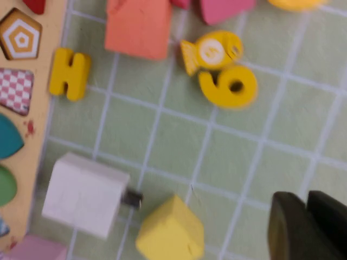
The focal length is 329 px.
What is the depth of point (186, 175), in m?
0.25
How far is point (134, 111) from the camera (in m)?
0.24
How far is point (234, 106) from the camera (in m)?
0.23
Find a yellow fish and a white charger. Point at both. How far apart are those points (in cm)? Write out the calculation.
Yellow fish: at (211, 51), depth ≈ 21.8 cm
White charger: at (84, 200), depth ≈ 24.8 cm
Difference in the image plane ≈ 13.9 cm
Depth difference = 24.8 - 21.8 = 3.0 cm
Distance = sqrt(difference in the image plane^2 + depth difference^2) = sqrt(13.9^2 + 3.0^2) = 14.2 cm
